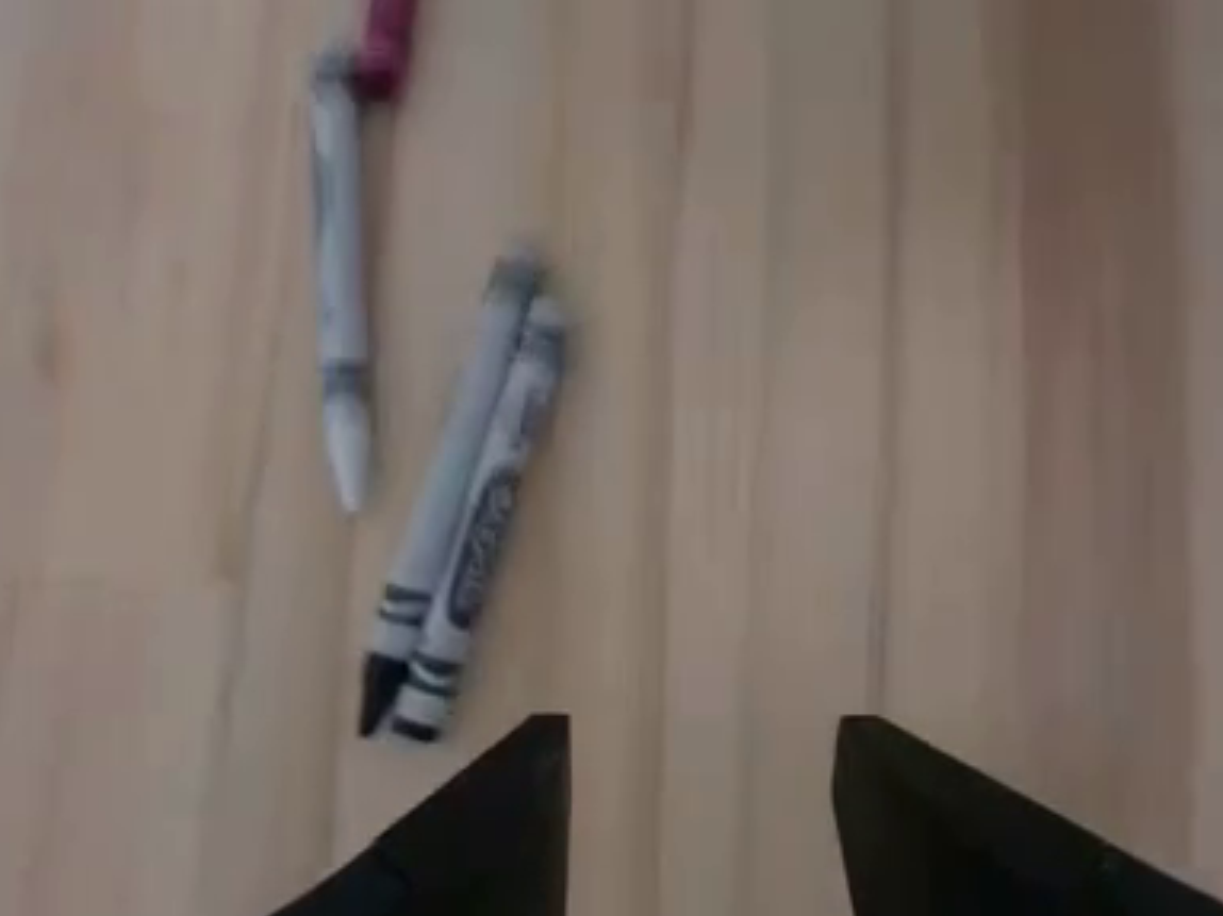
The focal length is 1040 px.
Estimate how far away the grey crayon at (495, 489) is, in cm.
17.9
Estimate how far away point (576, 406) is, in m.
0.18
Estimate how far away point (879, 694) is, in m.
0.17
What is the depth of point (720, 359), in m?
0.18
